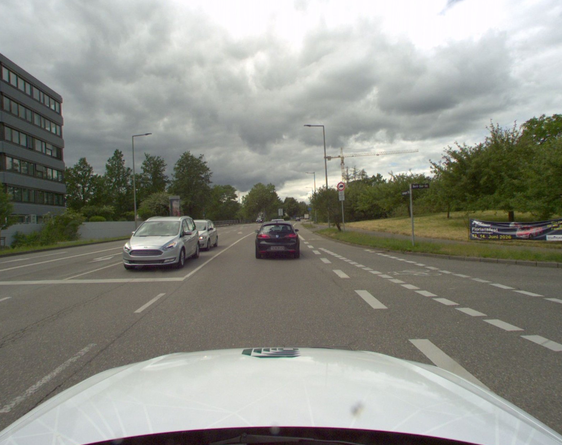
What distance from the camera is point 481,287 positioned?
24.7 feet

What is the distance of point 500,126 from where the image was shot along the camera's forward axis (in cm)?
2363

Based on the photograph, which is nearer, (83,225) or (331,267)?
(331,267)

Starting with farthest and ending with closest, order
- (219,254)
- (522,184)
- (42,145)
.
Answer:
(42,145) > (522,184) > (219,254)

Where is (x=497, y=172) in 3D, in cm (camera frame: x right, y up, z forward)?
(1288, 295, 2131)

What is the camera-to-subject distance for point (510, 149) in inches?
927

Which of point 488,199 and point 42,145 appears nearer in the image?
point 488,199

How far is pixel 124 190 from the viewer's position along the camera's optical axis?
70.1 m

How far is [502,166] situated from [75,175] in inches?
2979

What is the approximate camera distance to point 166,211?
49607 millimetres

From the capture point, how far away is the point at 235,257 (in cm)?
1390

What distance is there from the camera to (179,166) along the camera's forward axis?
221ft

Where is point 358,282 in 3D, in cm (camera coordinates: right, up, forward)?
(181, -139, 834)

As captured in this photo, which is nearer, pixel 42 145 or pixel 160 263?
pixel 160 263

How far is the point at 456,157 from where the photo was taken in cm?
2357

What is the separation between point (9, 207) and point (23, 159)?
1987 cm

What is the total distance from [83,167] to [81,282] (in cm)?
7454

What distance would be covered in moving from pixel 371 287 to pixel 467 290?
6.13 feet

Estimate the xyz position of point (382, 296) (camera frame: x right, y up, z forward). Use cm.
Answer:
(193, -140, 679)

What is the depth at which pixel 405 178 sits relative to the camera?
3827 centimetres

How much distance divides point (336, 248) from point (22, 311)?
1323 centimetres

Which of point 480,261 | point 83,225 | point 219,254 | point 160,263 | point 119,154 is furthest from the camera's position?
point 119,154

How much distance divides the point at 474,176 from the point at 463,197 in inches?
60.7
